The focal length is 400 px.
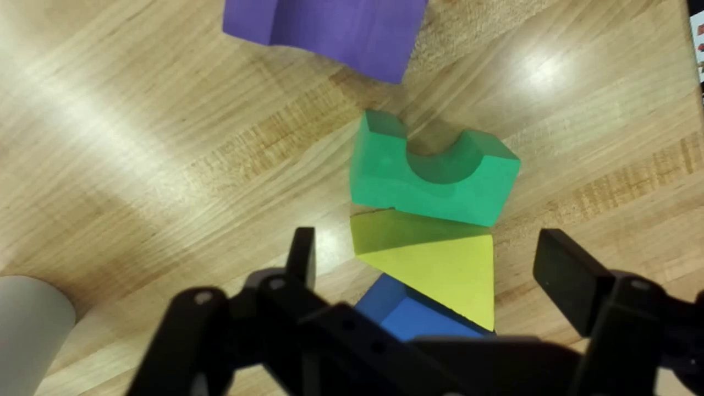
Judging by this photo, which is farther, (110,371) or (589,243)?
(110,371)

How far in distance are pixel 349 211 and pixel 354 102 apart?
0.07m

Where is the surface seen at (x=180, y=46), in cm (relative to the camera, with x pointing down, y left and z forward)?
(-7.3, 8.3, 19.4)

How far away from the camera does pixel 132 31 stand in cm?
19.0

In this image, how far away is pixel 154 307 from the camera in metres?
0.27

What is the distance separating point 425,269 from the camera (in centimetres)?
21.5

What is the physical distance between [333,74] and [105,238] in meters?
0.17

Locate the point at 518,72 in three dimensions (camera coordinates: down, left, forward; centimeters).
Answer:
(-6.4, -8.3, 20.3)

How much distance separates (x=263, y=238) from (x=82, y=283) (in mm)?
123

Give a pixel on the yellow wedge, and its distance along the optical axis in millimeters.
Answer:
(454, 264), 214 millimeters

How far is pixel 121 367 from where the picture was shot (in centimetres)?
29.7

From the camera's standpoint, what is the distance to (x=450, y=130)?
0.22 m

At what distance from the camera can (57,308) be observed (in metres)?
0.26

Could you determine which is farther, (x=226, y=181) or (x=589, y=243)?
(x=589, y=243)

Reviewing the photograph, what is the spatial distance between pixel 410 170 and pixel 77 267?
216 mm

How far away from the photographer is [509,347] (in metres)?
0.09

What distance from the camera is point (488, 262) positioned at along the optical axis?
0.21 metres
